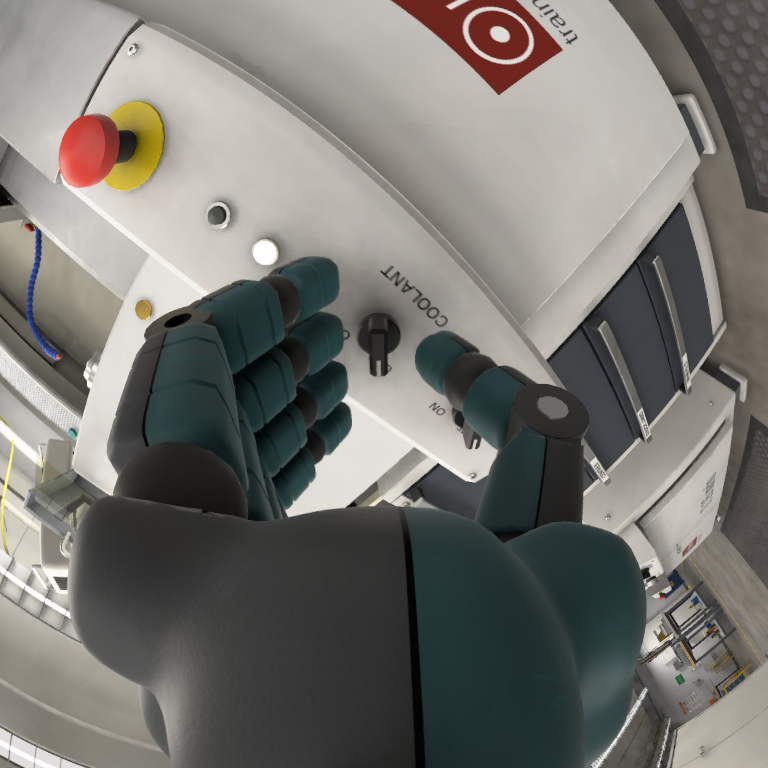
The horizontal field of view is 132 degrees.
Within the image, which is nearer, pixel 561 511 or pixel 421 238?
pixel 561 511

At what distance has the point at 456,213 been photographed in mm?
254

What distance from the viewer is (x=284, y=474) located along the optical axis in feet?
0.491

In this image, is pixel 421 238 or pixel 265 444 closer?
pixel 265 444

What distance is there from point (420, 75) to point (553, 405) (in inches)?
10.82

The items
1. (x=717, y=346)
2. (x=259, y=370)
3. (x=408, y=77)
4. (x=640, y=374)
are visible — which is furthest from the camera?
(x=717, y=346)

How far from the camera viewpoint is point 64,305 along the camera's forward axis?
58.3cm

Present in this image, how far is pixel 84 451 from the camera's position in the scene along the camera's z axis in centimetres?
34.9

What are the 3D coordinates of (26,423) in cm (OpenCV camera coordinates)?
(-229.6, 25.4, 123.1)

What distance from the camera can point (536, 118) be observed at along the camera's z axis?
0.215m

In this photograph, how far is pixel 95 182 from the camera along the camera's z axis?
0.097 meters

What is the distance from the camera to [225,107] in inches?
4.46

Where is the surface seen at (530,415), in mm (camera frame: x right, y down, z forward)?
(52, 11, 111)

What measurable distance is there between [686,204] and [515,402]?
68.6 cm

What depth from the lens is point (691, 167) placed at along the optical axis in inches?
10.71

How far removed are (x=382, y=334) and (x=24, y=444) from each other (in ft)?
7.096

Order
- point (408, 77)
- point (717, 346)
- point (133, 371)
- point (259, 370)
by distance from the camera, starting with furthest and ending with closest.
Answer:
1. point (717, 346)
2. point (408, 77)
3. point (259, 370)
4. point (133, 371)

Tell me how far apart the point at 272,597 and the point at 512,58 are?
376mm

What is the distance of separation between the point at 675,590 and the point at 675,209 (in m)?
11.037

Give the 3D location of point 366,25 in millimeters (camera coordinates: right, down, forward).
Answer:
(-14, -296, 159)

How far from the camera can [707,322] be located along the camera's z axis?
1.649 ft

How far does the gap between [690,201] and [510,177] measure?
527 millimetres
